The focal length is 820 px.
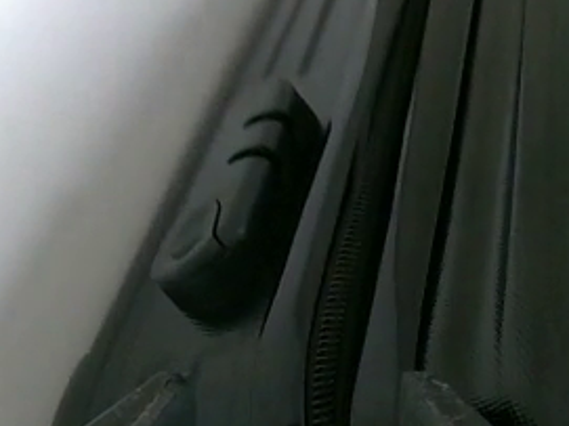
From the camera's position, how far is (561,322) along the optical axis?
147mm

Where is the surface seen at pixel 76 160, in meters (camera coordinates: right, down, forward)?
(-0.069, -0.017, 0.280)

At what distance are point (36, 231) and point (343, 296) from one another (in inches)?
4.67

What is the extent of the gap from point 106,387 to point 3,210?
6.3cm

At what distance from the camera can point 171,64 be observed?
0.338 m

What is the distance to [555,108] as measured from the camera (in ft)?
0.609

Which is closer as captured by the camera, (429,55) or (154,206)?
(429,55)

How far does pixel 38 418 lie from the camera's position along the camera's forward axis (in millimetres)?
233

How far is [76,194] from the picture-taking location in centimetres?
27.5

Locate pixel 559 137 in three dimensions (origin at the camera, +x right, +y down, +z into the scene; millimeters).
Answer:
(60, -16, 179)

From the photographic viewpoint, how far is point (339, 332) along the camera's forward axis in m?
0.171

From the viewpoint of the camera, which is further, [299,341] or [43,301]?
[43,301]

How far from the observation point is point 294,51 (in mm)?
310

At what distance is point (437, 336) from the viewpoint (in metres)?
0.159

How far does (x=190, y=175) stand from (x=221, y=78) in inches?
2.34

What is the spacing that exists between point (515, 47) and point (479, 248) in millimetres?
65

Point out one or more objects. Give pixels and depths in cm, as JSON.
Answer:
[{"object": "side handle", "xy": [236, 210], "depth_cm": 20.6}]

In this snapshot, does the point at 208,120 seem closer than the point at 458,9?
No
